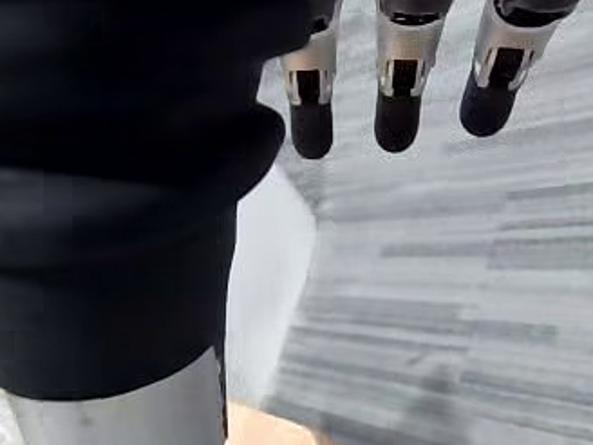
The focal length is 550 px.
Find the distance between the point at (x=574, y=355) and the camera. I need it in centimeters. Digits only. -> 60.4
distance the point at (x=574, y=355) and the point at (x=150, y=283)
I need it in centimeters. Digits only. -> 65.6
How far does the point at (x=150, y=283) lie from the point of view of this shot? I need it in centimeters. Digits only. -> 5.8
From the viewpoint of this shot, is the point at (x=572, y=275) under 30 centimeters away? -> Nope
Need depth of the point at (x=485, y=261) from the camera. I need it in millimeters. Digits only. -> 757
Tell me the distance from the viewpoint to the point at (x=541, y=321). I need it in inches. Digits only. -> 25.7
